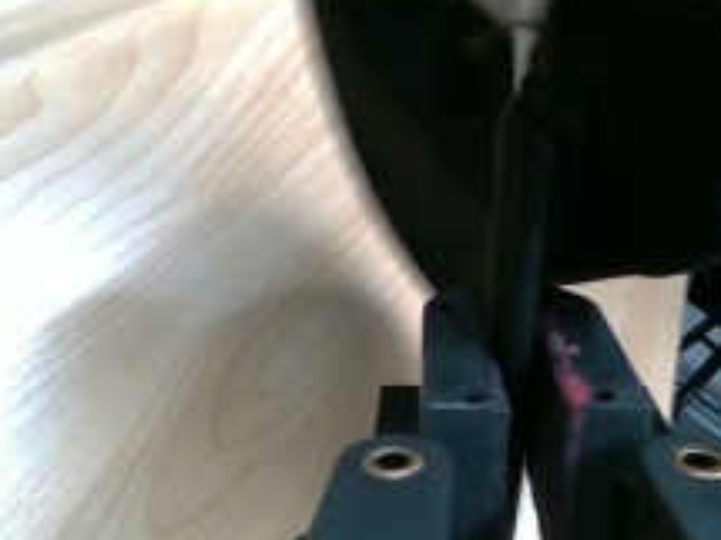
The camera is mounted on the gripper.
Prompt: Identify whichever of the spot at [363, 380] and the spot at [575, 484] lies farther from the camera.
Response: the spot at [363, 380]

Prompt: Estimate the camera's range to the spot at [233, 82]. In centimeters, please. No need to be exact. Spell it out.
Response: thirty-one centimetres

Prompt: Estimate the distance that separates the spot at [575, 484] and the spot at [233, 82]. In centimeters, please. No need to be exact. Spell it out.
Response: twenty-seven centimetres

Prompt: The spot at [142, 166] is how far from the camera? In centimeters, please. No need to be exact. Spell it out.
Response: twenty-six centimetres

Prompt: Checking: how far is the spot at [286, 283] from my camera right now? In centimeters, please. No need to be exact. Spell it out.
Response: twenty-five centimetres

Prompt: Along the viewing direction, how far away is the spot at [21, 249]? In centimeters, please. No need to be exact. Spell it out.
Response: twenty-two centimetres

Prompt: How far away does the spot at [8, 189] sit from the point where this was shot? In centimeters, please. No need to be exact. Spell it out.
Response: twenty-three centimetres

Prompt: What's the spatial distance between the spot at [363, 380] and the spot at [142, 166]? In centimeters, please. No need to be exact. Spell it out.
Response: eleven centimetres

